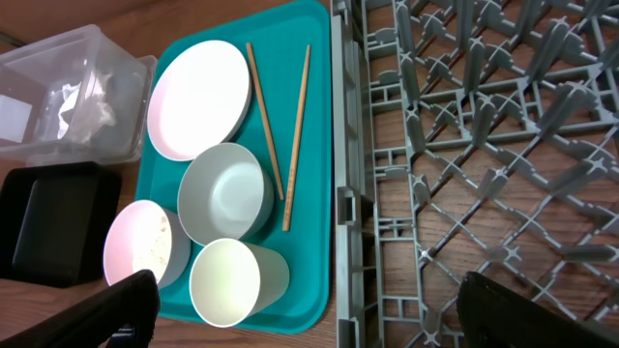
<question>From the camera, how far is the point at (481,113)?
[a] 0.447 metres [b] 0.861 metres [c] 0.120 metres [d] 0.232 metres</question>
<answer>d</answer>
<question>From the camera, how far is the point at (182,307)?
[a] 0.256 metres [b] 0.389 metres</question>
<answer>b</answer>
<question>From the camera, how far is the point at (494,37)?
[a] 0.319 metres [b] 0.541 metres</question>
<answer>a</answer>
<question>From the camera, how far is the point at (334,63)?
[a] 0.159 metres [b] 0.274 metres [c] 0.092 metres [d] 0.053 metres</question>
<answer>b</answer>
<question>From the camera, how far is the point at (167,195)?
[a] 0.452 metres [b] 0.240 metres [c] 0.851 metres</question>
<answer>a</answer>
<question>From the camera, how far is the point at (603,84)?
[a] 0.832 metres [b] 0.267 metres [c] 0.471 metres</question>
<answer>b</answer>
